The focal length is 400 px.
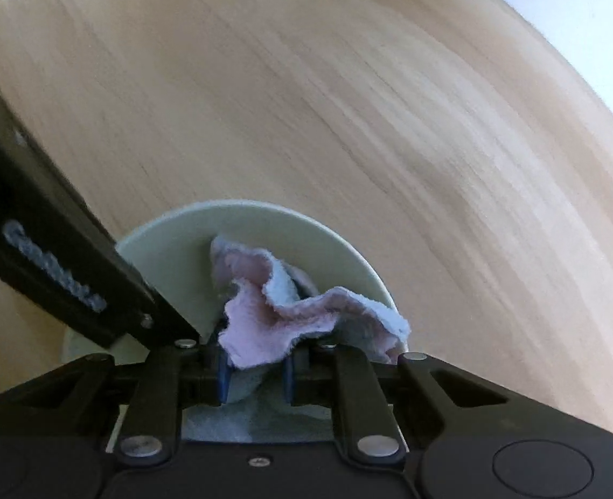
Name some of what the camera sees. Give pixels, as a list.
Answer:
- cloth [292, 316]

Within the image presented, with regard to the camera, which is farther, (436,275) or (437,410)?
(436,275)

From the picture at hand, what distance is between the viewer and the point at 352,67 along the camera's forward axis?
0.288 meters

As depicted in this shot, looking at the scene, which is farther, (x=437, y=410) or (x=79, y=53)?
(x=79, y=53)

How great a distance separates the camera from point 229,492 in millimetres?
48

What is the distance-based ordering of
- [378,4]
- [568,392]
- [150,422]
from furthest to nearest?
[378,4] → [568,392] → [150,422]

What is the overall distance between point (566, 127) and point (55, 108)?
0.437 metres

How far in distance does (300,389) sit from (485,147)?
0.260 m

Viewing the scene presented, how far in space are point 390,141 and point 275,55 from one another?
4.30 inches

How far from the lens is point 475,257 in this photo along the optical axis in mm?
255

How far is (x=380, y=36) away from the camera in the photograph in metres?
0.303

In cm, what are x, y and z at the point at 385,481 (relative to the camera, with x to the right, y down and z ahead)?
(1.3, 3.4, 5.2)

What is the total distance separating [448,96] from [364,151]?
0.322 ft

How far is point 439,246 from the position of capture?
25.3cm

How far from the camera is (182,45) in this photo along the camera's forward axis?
0.275m

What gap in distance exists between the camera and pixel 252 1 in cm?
29.8

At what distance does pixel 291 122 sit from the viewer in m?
0.265

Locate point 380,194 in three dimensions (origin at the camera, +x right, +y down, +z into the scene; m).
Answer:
(0.049, -0.035, 0.258)
